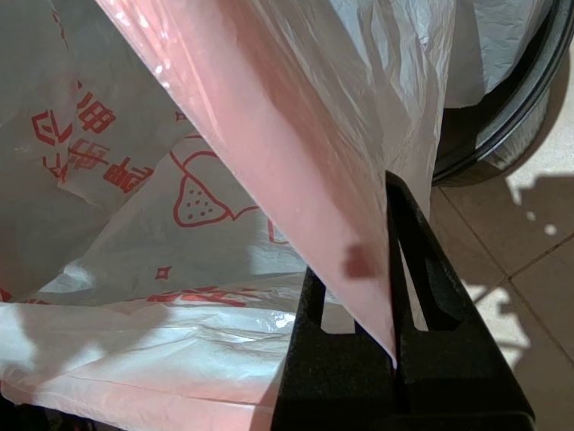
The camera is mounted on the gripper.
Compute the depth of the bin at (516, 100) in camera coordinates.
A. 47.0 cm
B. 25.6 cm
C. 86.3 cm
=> B.
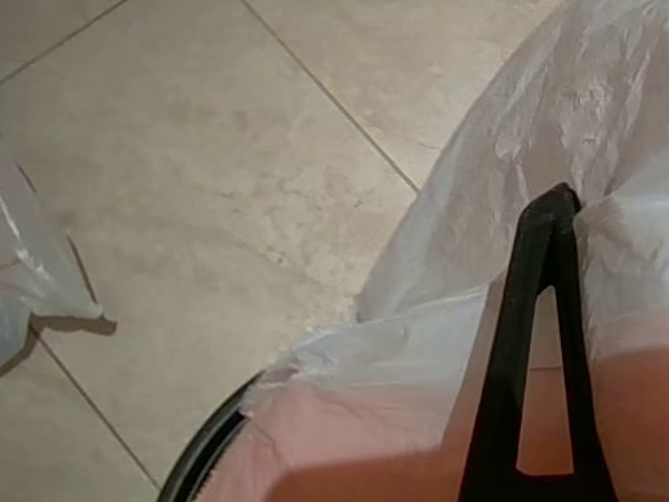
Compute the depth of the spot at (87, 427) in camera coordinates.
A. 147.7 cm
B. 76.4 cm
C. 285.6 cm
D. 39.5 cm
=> B.
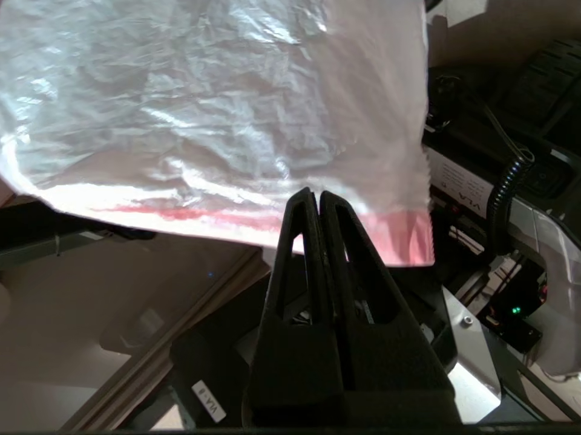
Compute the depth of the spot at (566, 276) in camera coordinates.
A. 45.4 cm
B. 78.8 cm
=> A.
